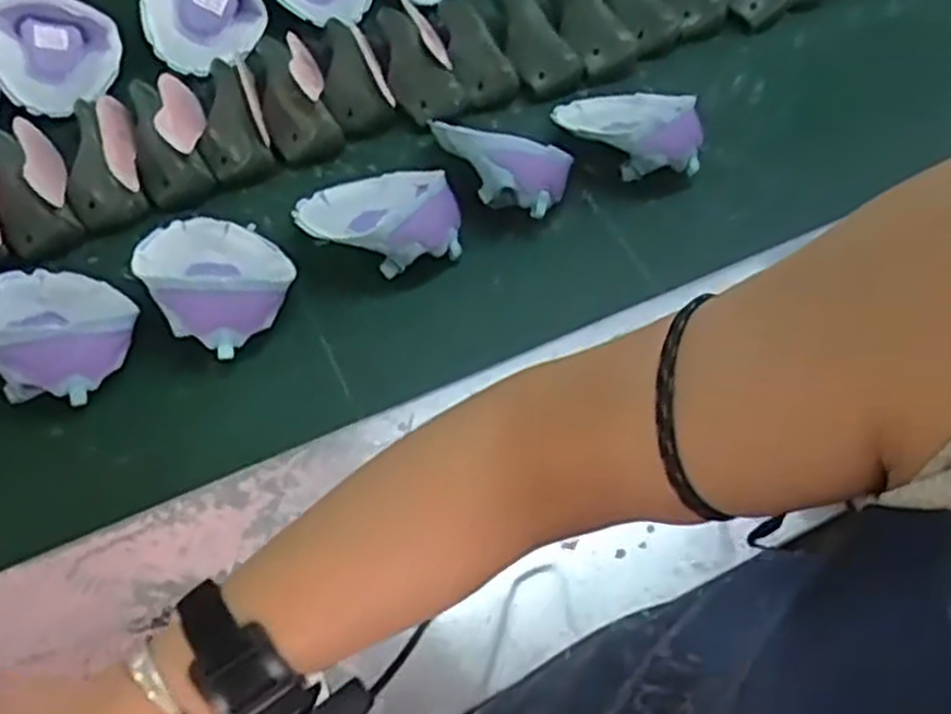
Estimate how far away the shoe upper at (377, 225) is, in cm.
85.5
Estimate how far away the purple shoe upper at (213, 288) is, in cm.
79.3
